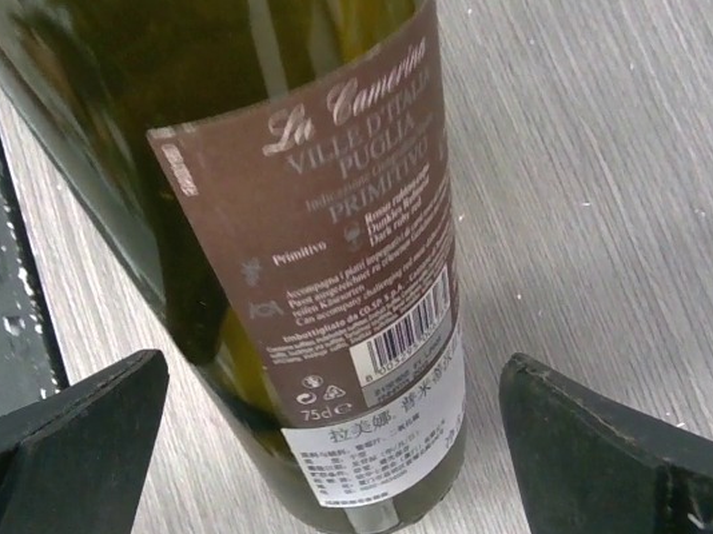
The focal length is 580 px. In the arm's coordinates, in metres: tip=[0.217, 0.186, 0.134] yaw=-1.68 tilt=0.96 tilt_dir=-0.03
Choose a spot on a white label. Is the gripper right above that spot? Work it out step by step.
White label: pixel (367, 455)
Going straight down, the gripper lands at: (327, 365)
Offset right in the image ≈ 0.011 m
Offset up in the image ≈ -0.021 m
Image right, in the arm's axes = (cos(yaw), sin(yaw)) = (cos(-1.68), sin(-1.68)) = (-0.109, -0.994)
Image up, in the arm's axes = (-sin(yaw), cos(yaw)) = (0.994, -0.109)
Move = offset right · image right + offset up · image up = 0.011 · (-0.109, -0.994) + (-0.021) · (0.994, -0.109) = (-0.022, -0.009) m
Goal = tip + move = (0.217, 0.186) + (-0.022, -0.009) = (0.195, 0.177) m
Length of the move = √((-0.022)² + (-0.009)²) = 0.024 m
Lined up (within 0.02 m)? 0.024 ≥ 0.02, so no
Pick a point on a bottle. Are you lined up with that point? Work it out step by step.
Bottle: pixel (226, 91)
Going straight down, the gripper lands at: (327, 365)
Offset right in the image ≈ -0.002 m
Offset up in the image ≈ 0.038 m
Image right, in the arm's axes = (cos(yaw), sin(yaw)) = (cos(-1.68), sin(-1.68)) = (-0.109, -0.994)
Image up, in the arm's axes = (-sin(yaw), cos(yaw)) = (0.994, -0.109)
Move = offset right · image right + offset up · image up = -0.002 · (-0.109, -0.994) + 0.038 · (0.994, -0.109) = (0.038, -0.002) m
Goal = tip + move = (0.217, 0.186) + (0.038, -0.002) = (0.255, 0.184) m
Length of the move = √(0.038² + (-0.002)²) = 0.038 m
Lined up (within 0.02 m)? 0.038 ≥ 0.02, so no
